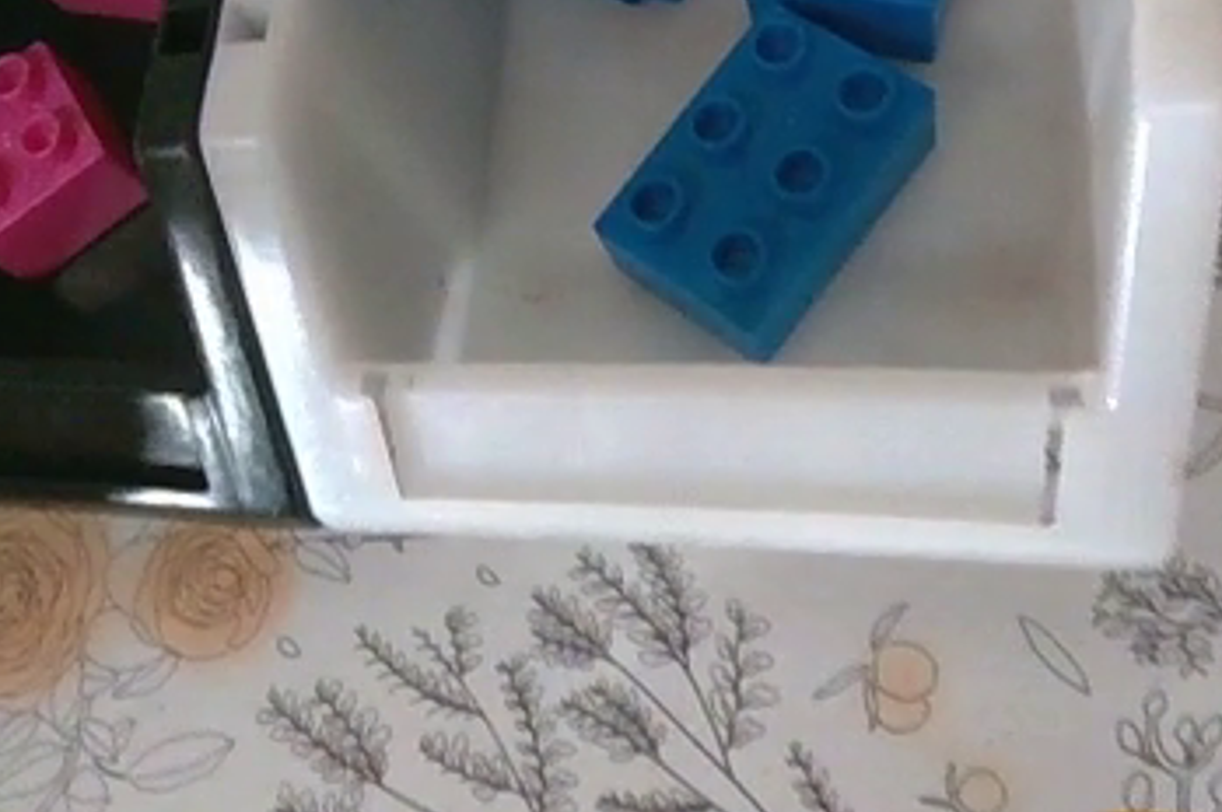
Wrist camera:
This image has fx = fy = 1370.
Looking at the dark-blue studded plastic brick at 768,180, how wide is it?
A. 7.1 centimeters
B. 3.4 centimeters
B

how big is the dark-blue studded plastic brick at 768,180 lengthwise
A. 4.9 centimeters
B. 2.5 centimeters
A

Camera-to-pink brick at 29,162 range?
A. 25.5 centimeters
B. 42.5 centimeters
A

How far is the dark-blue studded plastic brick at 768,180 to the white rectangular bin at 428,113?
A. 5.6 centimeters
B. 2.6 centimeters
A

